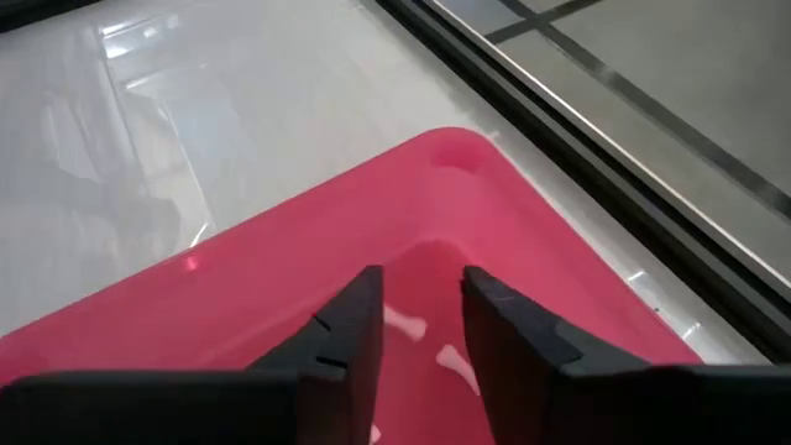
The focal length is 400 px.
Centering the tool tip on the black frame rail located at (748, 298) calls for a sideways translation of 0.139 m right.
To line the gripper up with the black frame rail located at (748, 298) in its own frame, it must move 0.034 m down.
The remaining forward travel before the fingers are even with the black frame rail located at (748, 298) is 0.050 m.
